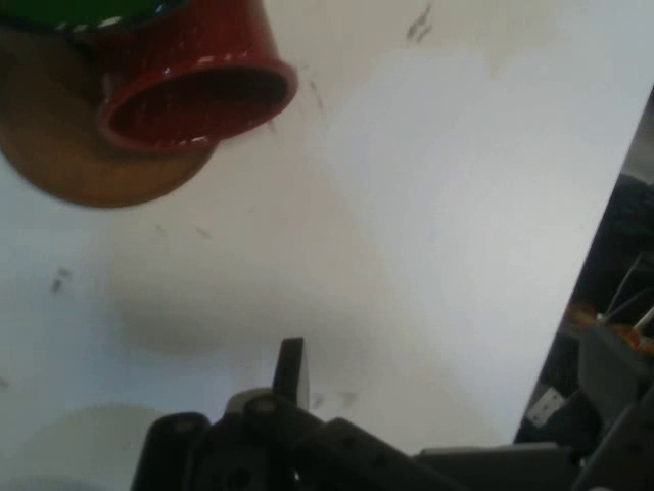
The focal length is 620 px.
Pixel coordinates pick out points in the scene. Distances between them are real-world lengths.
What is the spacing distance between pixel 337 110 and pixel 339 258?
95 millimetres

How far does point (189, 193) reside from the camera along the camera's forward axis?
15.55 inches

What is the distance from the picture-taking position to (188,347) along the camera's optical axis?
396 mm

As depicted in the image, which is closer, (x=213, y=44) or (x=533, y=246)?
(x=213, y=44)

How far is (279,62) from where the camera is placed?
28.1cm

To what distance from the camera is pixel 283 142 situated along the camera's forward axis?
39.7 cm

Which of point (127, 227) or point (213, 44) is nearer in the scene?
point (213, 44)

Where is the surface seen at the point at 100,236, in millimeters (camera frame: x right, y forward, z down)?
(-143, 393, -5)

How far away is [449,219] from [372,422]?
141 millimetres

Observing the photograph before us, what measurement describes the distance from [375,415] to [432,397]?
39 mm

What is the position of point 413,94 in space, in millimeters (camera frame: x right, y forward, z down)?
(55, 400, -97)

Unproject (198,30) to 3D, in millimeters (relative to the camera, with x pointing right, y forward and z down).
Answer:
(-54, 261, -90)

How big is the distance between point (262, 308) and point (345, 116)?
0.135 meters

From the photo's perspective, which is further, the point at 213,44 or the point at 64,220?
the point at 64,220

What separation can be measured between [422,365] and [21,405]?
0.834ft

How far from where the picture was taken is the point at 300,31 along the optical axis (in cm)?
39.7

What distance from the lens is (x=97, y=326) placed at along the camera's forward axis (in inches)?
15.47

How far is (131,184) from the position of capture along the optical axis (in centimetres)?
37.9

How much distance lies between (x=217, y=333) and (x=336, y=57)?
19.3 cm

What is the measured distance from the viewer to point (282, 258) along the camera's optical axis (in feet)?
1.304

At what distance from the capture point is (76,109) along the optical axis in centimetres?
37.5
